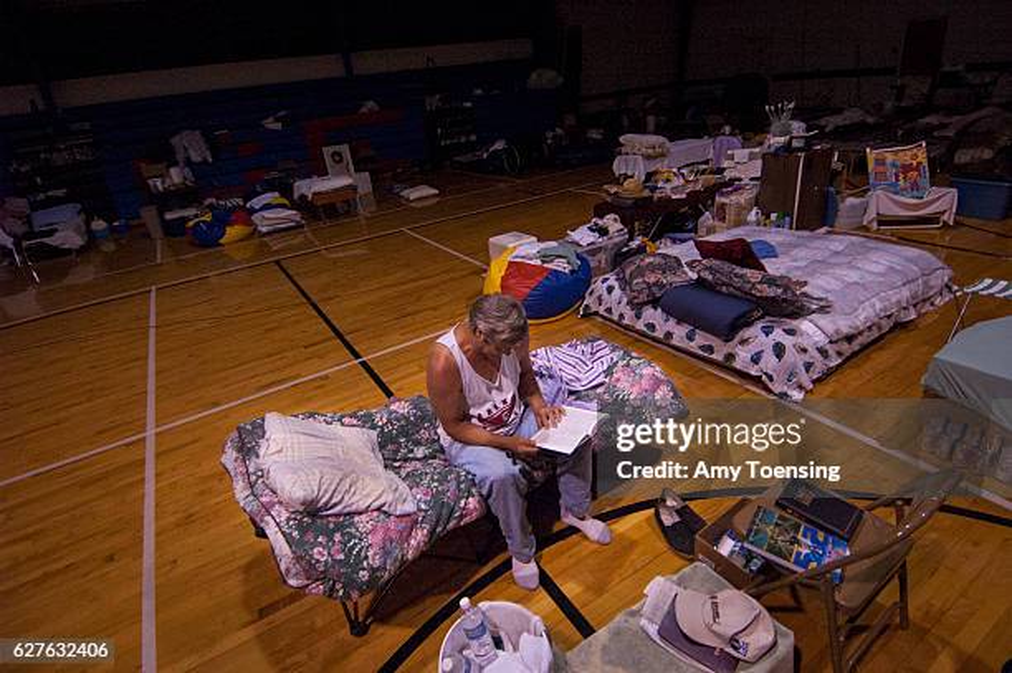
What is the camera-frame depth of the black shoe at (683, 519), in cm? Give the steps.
Opposite edges: (665, 489), (690, 557)
Physical span across the line of sight ≈ 34.4 cm
Span in the image = √((690 - 665)² + (557 - 489)²) = 72 px
Focal length ≈ 560 px
Depth = focal length × physical span / span in the image = 560 × 34.4 / 72 = 267.6 cm
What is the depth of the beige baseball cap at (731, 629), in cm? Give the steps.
Opposite edges: (675, 599), (776, 639)
Physical span across the line of sight ≈ 34.3 cm
Span in the image = √((776 - 675)² + (639 - 599)²) = 109 px
Depth = focal length × physical span / span in the image = 560 × 34.3 / 109 = 176.2 cm
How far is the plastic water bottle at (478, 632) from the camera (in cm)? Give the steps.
Opposite edges: (465, 597), (486, 667)
Physical span across the line of sight ≈ 23.5 cm
Span in the image = √((486 - 465)² + (667 - 597)²) = 73 px
Depth = focal length × physical span / span in the image = 560 × 23.5 / 73 = 180.3 cm
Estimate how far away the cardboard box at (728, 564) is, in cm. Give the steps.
Opposite edges: (743, 498), (743, 589)
Physical span across the line of sight ≈ 37.0 cm
Span in the image = 589 - 498 = 91 px
Depth = focal length × physical span / span in the image = 560 × 37.0 / 91 = 227.7 cm
